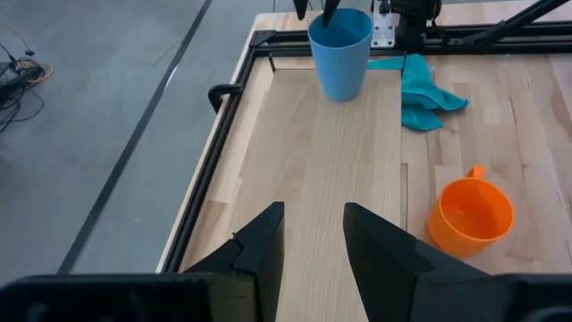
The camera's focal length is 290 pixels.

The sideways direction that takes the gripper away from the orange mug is left.
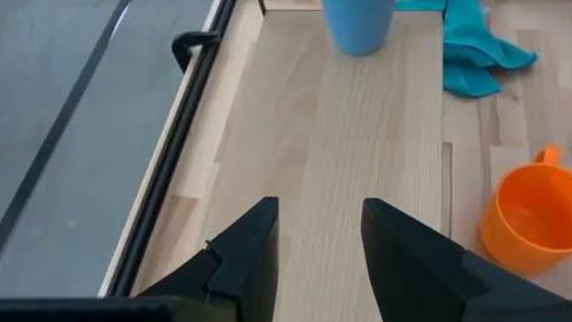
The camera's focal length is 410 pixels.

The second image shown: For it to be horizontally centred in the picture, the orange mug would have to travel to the left.
